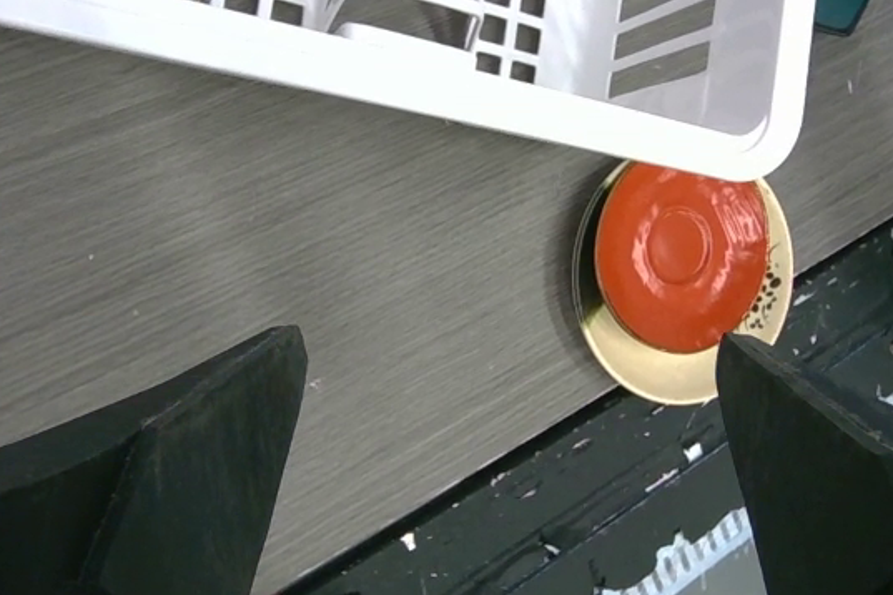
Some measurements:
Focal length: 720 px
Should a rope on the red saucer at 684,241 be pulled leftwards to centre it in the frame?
Yes.

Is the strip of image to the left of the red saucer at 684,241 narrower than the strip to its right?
No.

